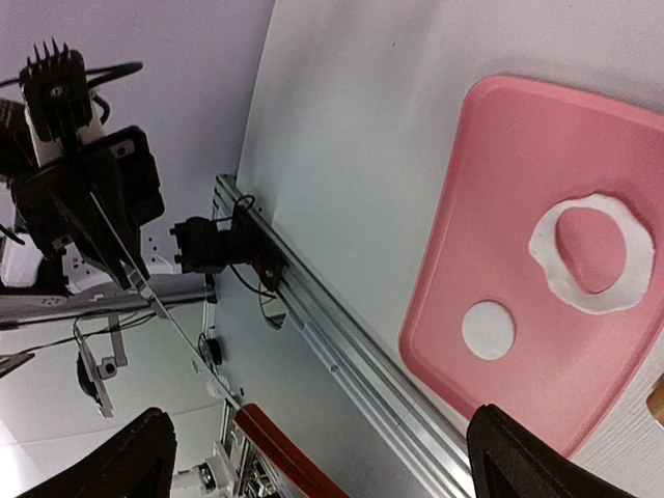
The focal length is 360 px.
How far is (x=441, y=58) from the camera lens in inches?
12.09

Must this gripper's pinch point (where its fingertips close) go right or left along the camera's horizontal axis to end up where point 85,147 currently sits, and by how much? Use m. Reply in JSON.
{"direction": "left", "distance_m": 0.156}

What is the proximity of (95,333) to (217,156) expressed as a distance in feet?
1.762

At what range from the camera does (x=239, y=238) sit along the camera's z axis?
2.015 feet

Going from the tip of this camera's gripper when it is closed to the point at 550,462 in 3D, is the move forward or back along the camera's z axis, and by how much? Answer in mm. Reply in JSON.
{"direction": "back", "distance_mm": 34}

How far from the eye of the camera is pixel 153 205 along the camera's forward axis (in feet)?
0.786

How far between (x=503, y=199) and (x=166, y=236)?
1.621ft

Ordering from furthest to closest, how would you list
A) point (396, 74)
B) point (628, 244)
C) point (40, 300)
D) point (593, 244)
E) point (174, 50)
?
point (174, 50), point (40, 300), point (396, 74), point (593, 244), point (628, 244)

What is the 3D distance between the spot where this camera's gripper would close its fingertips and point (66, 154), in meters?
0.218

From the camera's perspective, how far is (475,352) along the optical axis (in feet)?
1.012

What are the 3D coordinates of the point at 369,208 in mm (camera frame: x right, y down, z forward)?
(53, -49, 415)

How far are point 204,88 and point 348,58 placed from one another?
1.066 ft

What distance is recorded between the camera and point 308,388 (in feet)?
1.789

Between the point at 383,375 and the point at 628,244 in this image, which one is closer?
the point at 628,244

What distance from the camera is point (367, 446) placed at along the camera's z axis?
0.437 meters

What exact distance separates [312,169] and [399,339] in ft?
0.873

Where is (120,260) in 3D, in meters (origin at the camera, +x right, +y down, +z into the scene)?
(-0.109, 0.006, 0.171)

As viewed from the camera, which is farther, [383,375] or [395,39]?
[383,375]

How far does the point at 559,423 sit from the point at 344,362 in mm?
286

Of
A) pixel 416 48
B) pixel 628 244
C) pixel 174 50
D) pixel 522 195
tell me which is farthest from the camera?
pixel 174 50

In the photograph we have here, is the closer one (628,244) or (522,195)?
(628,244)

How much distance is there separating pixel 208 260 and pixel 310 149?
23.6cm

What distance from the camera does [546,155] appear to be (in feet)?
0.784

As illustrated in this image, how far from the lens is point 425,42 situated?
318 millimetres

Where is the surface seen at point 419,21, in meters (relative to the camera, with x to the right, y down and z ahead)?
(0.102, -0.244, 0.319)

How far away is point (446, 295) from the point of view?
0.336 m

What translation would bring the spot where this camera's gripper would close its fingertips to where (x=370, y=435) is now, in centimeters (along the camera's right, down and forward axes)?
(6.0, 19.5, 33.6)
